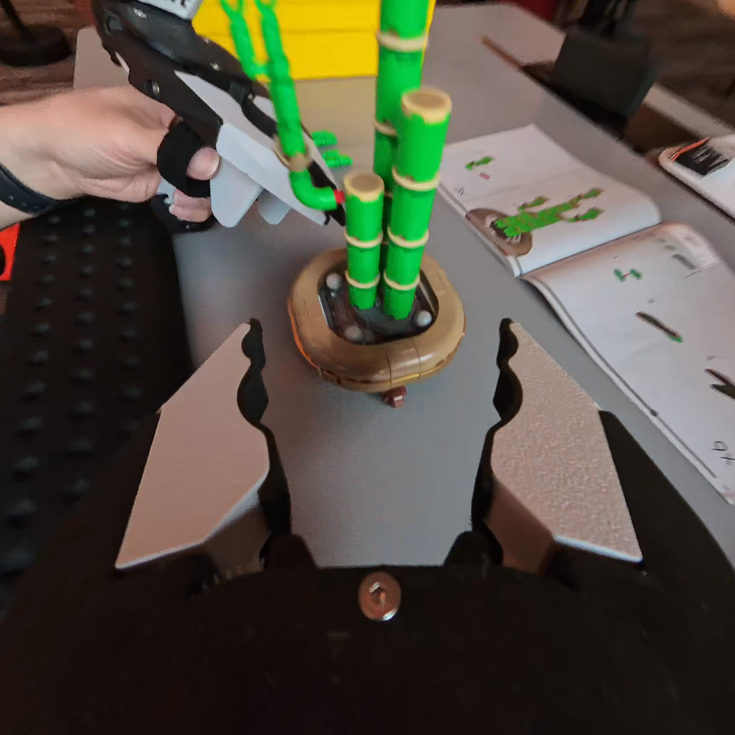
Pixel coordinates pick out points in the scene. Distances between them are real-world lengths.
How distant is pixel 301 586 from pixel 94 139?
267 mm

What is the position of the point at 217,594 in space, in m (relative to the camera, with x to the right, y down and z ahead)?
(-0.021, 0.032, 0.054)

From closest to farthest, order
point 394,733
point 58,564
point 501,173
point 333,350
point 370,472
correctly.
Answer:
point 394,733 → point 58,564 → point 333,350 → point 370,472 → point 501,173

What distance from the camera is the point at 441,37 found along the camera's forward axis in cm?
54.7

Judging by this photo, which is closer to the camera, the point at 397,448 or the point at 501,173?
the point at 397,448

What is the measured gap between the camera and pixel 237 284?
27.2 centimetres

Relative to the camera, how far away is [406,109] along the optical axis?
10.6cm

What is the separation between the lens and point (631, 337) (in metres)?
0.25

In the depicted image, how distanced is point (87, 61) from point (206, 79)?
0.43 meters

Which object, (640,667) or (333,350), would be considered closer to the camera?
(640,667)

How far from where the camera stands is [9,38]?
1936 mm

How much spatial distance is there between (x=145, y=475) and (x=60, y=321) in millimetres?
212

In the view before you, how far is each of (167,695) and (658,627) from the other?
0.211ft

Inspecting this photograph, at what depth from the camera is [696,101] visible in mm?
2027

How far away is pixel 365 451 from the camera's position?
0.21 metres

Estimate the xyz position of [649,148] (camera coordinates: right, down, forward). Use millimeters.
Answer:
(335, -259, 390)

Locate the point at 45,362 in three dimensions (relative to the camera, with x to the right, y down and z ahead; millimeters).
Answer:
(-180, -4, 212)

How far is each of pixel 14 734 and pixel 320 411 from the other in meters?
0.18

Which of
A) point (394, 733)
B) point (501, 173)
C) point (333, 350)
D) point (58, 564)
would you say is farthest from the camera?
point (501, 173)

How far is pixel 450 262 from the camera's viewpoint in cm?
29.0

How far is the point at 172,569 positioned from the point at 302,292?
0.16 m

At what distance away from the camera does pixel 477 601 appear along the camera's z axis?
51 millimetres
